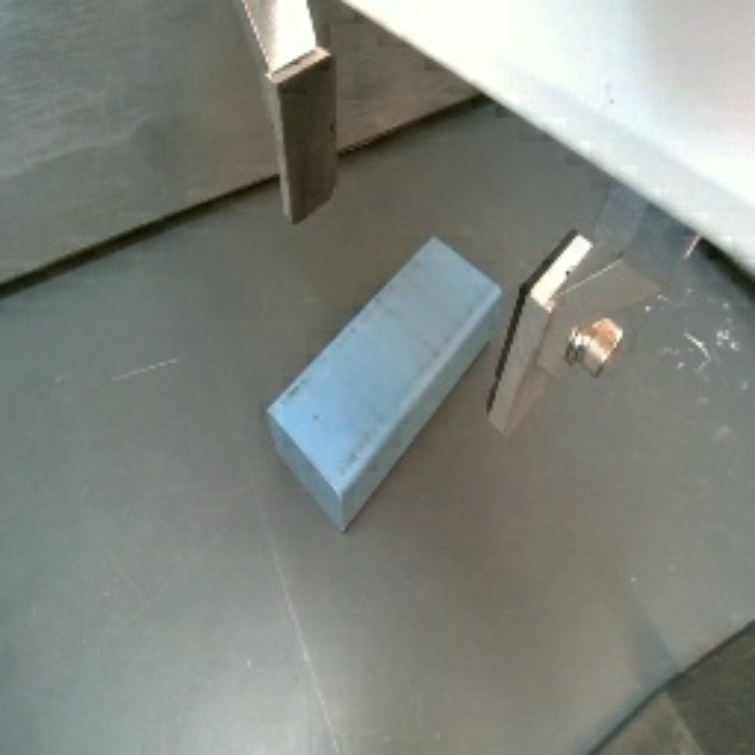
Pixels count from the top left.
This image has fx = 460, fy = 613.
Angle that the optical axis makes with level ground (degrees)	54
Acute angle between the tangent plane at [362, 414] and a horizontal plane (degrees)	1
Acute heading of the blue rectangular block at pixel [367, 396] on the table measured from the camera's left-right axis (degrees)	47
